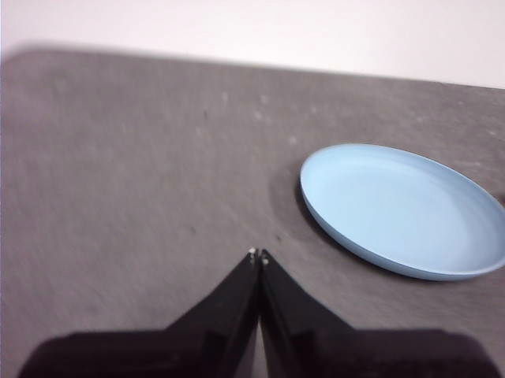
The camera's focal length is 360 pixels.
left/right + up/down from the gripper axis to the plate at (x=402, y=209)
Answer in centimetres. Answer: Right 14.6 centimeters, down 7.5 centimeters
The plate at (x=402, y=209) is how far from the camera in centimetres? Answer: About 36.7 centimeters
